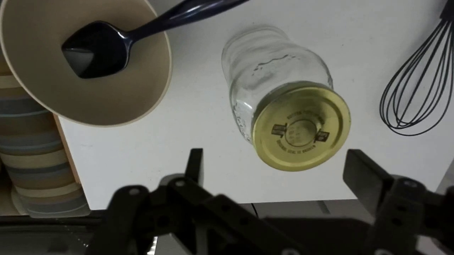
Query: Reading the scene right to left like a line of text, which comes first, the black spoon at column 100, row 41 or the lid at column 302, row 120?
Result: the lid
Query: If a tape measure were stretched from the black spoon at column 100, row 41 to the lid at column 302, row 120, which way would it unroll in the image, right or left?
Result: right
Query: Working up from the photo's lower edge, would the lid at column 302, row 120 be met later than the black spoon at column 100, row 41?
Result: no
